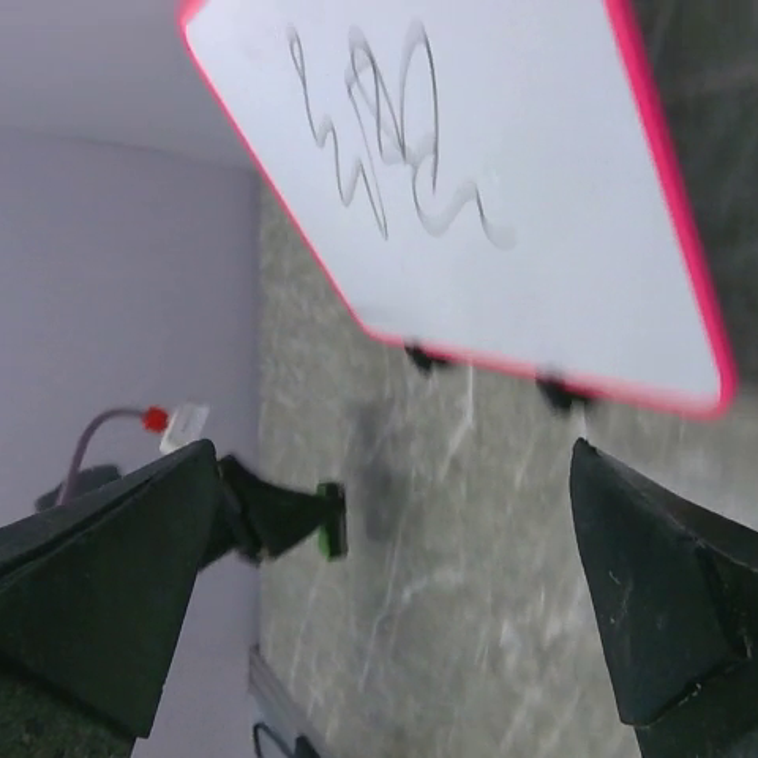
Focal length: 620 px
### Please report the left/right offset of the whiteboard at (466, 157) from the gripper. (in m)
Should be 0.029 meters to the right.

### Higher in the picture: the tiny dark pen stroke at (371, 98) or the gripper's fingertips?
The tiny dark pen stroke at (371, 98) is higher in the picture.

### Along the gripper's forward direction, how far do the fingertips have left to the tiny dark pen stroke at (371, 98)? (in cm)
Close to 23.5 centimeters.

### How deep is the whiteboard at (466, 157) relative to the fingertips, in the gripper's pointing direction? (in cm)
18.8 centimeters forward.

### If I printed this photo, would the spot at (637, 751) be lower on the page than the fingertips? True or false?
True.

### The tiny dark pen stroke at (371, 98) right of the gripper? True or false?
false

